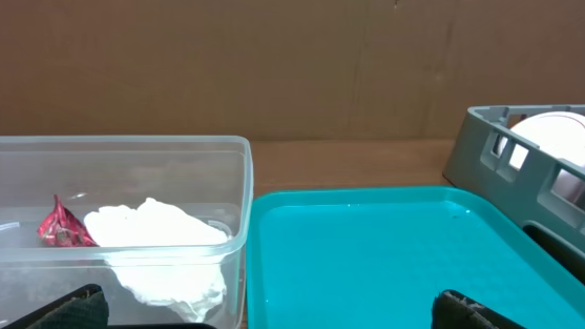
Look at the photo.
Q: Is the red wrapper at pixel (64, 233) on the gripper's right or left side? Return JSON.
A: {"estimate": "left"}
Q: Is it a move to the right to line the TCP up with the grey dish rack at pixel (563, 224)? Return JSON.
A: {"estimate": true}
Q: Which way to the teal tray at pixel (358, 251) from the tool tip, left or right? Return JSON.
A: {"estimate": "right"}
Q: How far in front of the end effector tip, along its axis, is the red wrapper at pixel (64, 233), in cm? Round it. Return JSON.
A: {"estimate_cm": 19}
